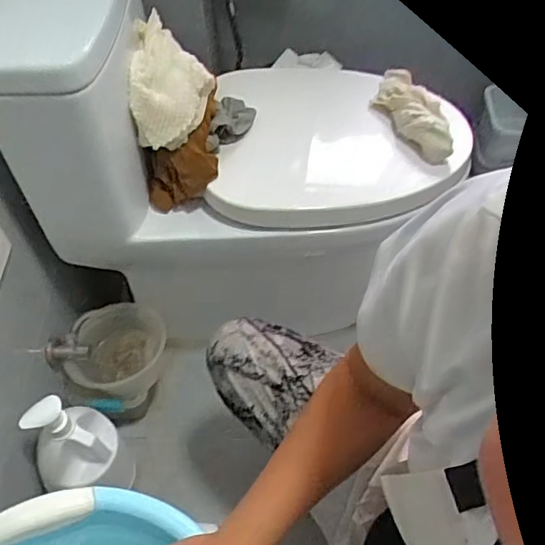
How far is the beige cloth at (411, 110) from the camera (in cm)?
89.8
